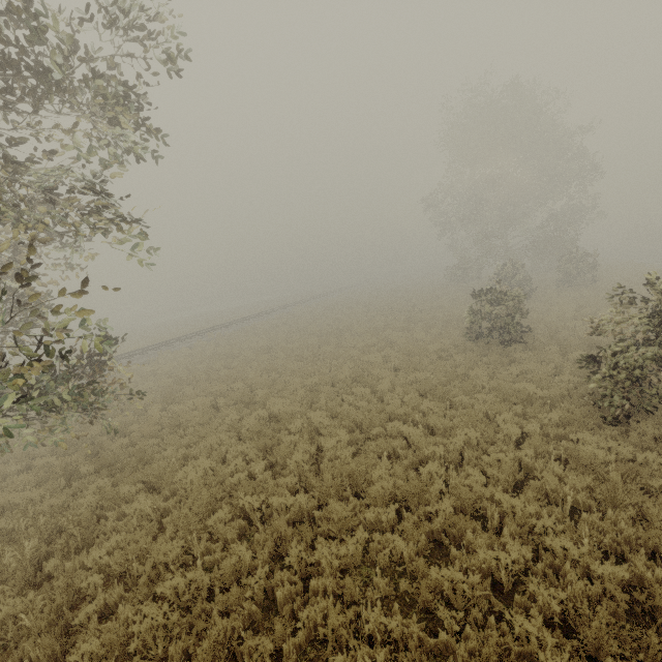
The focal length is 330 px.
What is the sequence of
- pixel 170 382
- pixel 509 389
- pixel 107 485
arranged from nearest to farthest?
pixel 107 485
pixel 509 389
pixel 170 382

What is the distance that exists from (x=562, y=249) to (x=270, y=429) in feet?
104

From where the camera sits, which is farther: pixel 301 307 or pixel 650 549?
pixel 301 307

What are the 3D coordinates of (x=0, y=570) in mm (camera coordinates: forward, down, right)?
(6402, 4632, -6392)

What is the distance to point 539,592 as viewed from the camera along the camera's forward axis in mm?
4434

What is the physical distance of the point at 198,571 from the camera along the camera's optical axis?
213 inches

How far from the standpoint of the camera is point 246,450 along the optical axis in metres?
9.57

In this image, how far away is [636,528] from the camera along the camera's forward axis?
205 inches

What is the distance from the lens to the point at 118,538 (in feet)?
22.3

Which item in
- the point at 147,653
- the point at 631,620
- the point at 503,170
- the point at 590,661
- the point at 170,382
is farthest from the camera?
the point at 503,170

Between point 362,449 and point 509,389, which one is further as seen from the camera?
point 509,389

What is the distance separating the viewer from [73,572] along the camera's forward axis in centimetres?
593

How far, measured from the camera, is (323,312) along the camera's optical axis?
34.7 m

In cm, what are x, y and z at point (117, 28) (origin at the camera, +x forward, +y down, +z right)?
(561, -513, -362)

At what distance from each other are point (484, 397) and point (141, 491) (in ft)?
32.5

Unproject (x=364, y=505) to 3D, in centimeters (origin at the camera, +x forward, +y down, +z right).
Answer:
(687, 362, 70)

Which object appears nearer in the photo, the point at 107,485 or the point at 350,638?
the point at 350,638

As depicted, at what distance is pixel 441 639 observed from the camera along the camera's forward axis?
167 inches

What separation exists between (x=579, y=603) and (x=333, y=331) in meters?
19.0

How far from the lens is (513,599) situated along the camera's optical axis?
477 cm

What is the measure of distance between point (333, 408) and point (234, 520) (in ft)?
16.2
